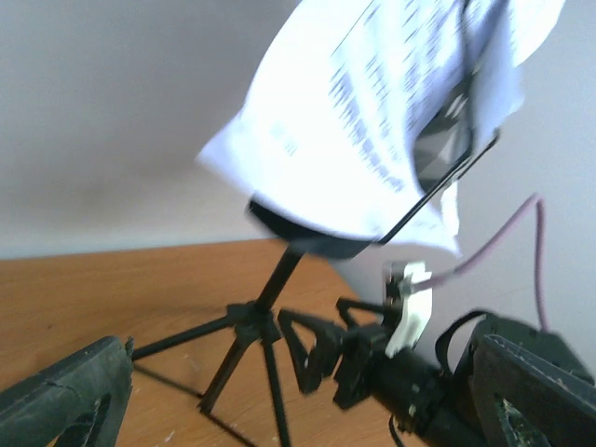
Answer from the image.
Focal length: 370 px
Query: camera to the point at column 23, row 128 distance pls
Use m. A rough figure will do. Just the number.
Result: 0.48
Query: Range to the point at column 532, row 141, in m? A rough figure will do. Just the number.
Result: 0.70
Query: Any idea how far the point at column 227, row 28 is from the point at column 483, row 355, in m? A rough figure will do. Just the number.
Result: 0.59
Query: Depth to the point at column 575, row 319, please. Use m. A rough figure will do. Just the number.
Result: 0.65
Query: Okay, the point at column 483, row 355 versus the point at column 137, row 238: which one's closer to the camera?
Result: point at column 483, row 355
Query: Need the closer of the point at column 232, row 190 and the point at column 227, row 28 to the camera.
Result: point at column 227, row 28
